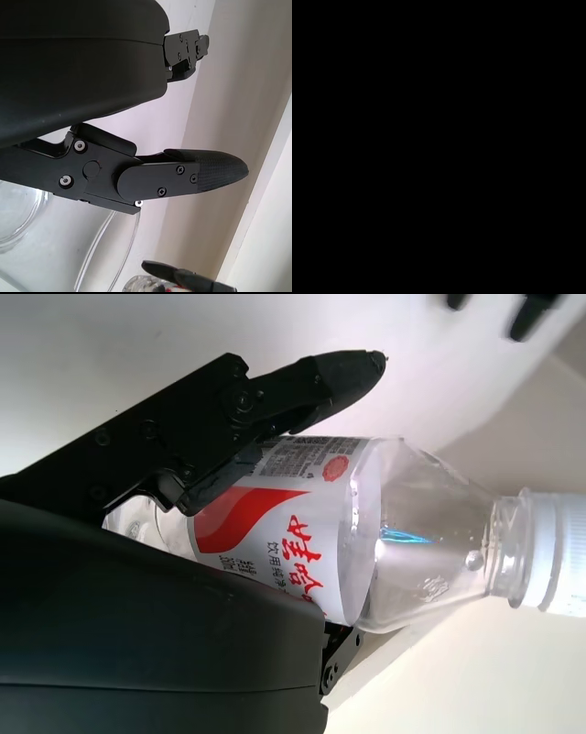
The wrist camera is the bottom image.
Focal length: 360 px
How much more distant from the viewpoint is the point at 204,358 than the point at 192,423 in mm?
149 mm
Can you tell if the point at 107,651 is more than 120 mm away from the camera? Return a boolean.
false
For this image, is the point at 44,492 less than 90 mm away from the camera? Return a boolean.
true
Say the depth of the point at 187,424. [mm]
75 mm
